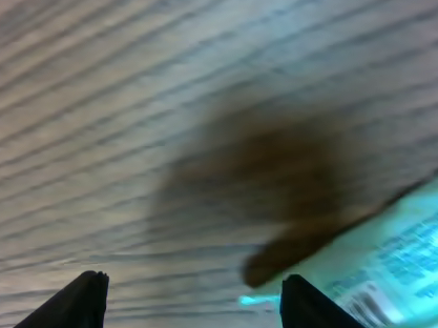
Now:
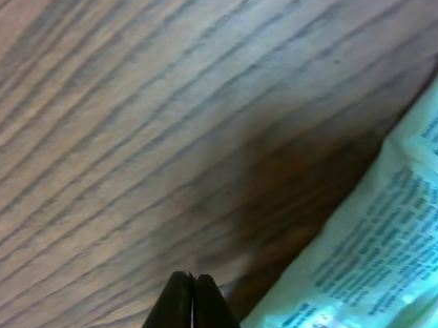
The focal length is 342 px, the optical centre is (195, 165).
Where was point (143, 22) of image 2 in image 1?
out of view
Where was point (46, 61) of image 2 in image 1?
out of view
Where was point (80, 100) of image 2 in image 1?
[168, 22]
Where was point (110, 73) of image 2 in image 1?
[210, 2]
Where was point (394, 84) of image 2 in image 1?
out of view
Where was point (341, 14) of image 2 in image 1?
out of view
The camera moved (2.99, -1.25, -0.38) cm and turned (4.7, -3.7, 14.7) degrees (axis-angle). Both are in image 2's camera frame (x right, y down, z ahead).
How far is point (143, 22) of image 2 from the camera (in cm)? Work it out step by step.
Same point in image 1: out of view, so can't triangulate
Depth by eye ≈ 11.7 cm
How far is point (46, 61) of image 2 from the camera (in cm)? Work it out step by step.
Same point in image 1: out of view, so can't triangulate
Depth by eye ≈ 12.7 cm
